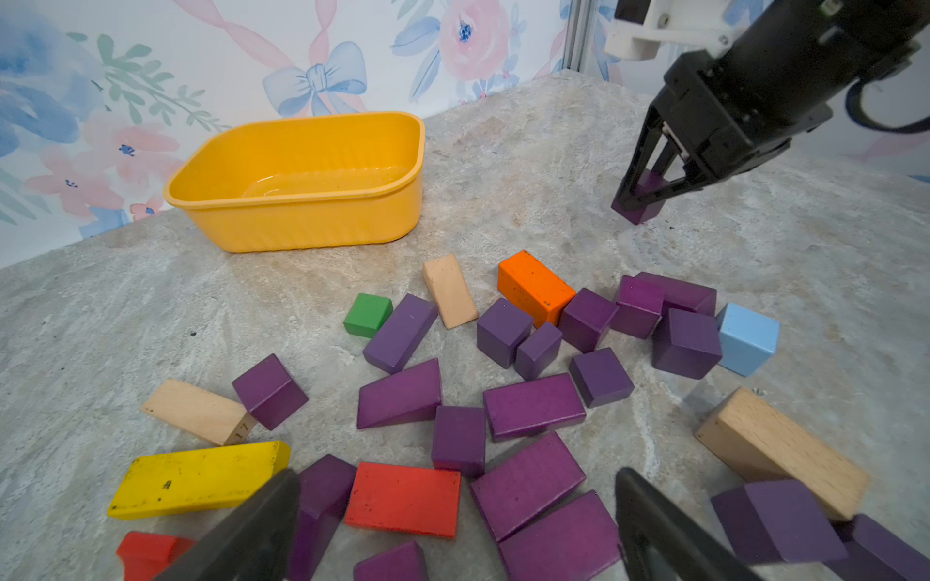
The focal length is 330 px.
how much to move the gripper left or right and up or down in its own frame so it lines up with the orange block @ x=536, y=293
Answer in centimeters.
Right: 5.8 centimeters, then down: 2.1 centimeters.
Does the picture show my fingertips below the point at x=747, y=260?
Yes.
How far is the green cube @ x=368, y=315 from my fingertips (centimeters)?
18.2 centimeters.
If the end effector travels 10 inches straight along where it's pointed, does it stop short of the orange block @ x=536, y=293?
No.
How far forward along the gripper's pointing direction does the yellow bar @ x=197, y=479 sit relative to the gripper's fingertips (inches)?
2.4 inches.
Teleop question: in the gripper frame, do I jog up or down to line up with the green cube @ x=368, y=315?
Down.
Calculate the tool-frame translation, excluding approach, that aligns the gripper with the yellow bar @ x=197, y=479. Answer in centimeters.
Left: 15.2 centimeters, then down: 8.7 centimeters.
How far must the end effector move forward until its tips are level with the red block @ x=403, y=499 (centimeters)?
4.8 centimeters.
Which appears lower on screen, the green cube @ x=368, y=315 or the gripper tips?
The gripper tips.
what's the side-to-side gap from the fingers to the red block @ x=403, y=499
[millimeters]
Left: 30 millimeters.
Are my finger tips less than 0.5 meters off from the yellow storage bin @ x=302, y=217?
Yes.
